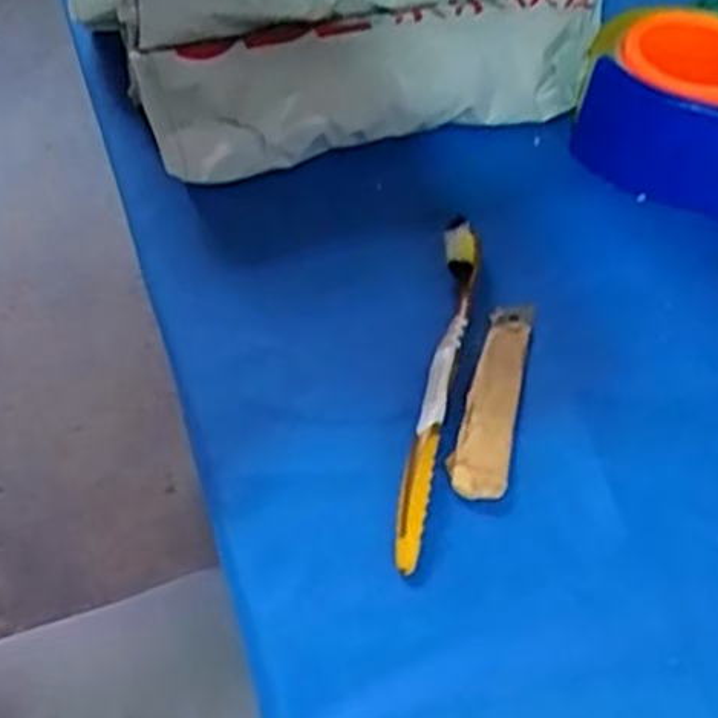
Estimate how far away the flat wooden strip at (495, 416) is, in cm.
42.4
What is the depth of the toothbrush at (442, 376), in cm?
41.9
